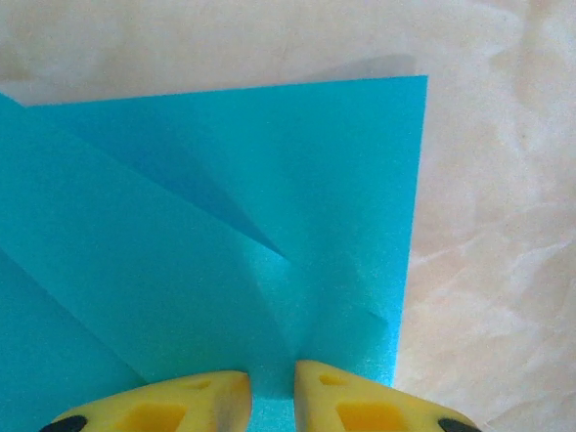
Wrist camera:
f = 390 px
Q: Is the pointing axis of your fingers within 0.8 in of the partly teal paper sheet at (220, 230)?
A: no
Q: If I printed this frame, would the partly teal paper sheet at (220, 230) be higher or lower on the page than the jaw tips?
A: higher
